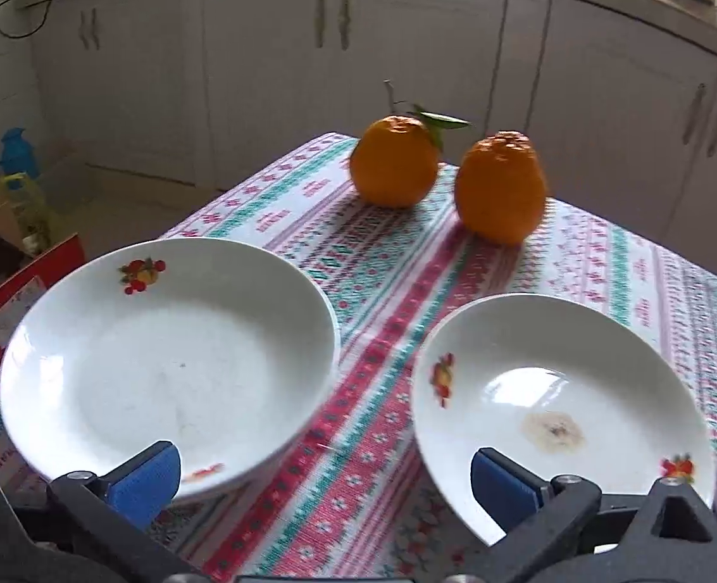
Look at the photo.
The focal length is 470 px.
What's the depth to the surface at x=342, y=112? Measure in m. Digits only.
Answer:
1.091
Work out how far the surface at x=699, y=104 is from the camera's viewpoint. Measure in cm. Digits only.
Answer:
72.9
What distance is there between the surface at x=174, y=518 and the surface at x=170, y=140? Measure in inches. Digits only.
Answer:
54.1
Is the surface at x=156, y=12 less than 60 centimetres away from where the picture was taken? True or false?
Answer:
false
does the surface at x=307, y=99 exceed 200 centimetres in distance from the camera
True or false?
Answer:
false
